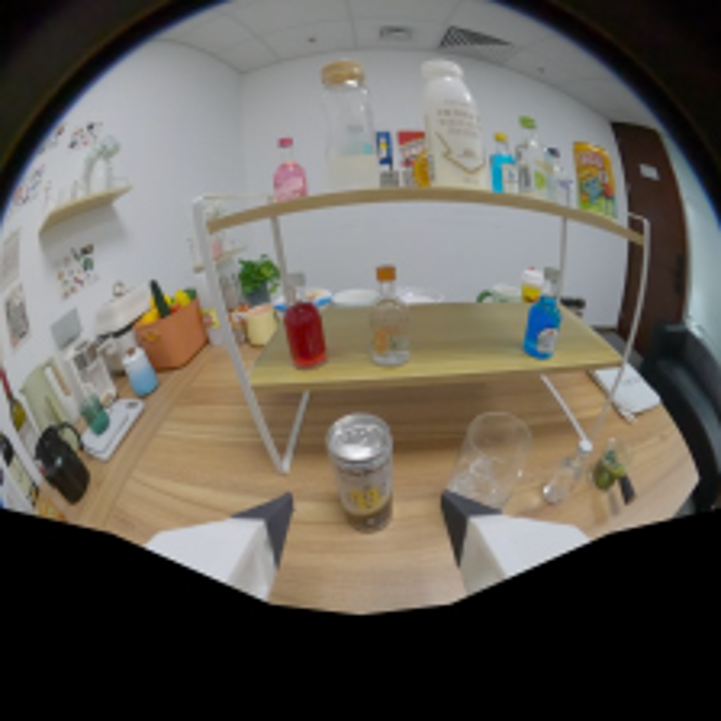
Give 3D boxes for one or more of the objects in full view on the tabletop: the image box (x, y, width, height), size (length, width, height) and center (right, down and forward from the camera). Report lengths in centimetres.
- silver beverage can: [325, 415, 68, 116]; [5.3, 5.1, 14.5]; [0.5, 12.6, 25.9] cm

